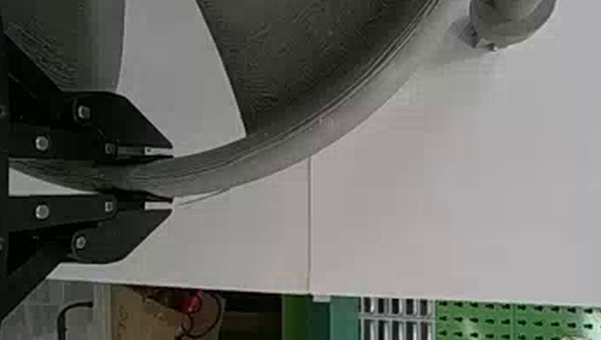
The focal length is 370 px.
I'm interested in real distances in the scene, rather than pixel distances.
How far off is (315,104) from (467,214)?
1.087 feet

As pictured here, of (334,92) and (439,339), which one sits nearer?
(334,92)

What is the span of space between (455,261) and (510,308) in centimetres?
98.1

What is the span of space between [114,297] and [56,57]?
31.79 inches

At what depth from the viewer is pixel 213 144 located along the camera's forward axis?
45.6 centimetres

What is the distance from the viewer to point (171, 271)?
1.513ft

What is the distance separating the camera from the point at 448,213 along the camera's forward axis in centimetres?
39.7

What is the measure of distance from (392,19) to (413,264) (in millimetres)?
323

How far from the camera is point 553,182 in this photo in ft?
1.232

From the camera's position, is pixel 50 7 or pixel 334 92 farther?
pixel 50 7

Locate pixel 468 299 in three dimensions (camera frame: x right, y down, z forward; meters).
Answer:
(0.182, 0.140, 0.389)

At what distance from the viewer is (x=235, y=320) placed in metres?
1.385

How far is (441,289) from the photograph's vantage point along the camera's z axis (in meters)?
0.396

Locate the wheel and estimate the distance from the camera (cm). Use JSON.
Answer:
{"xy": [299, 137], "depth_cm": 12.1}

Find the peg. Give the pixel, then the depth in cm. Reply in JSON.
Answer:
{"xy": [513, 7], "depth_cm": 30.0}

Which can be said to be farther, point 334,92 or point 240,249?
point 240,249

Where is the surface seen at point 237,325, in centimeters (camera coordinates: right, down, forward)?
(-23.3, 57.9, 138.5)

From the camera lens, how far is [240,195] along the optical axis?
1.468 ft

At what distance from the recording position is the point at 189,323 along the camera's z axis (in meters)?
0.940
